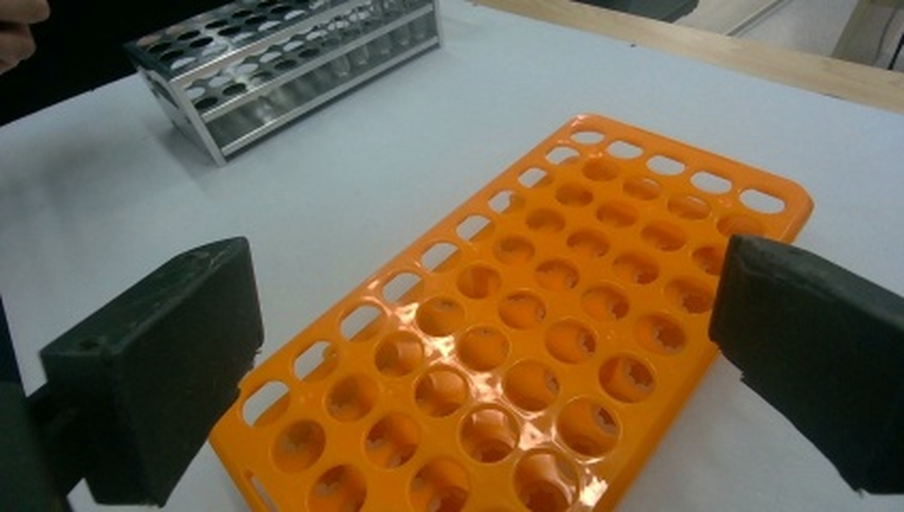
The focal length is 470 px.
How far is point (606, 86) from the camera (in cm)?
37.1
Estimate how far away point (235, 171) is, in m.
0.35
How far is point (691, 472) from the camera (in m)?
0.18
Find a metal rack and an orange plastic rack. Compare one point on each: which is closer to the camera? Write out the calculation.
Metal rack: pixel (254, 60), depth: about 36.4 cm
Orange plastic rack: pixel (480, 389), depth: about 15.9 cm
Comparison: 15.9 < 36.4
Answer: orange plastic rack
